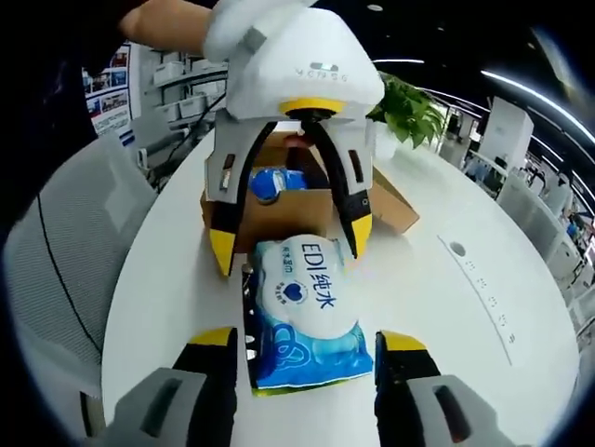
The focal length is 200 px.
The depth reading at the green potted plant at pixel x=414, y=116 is 0.435 m.
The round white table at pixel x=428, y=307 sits 0.213 m from the camera.
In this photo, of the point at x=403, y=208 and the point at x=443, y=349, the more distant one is the point at x=403, y=208.
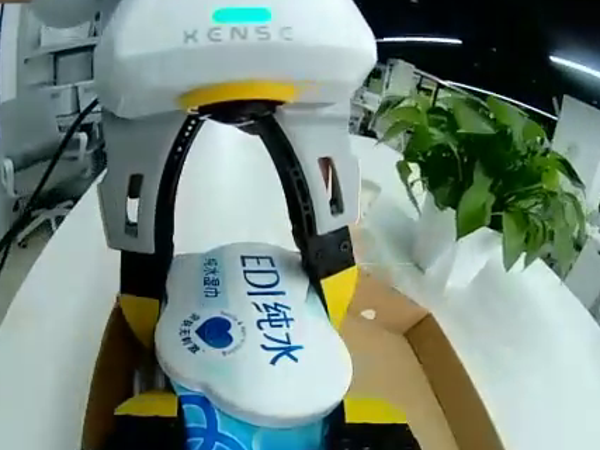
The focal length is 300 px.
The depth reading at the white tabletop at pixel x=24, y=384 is 0.154 m.
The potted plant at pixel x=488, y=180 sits 0.311 m from the camera.
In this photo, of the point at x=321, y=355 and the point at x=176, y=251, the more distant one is the point at x=176, y=251.
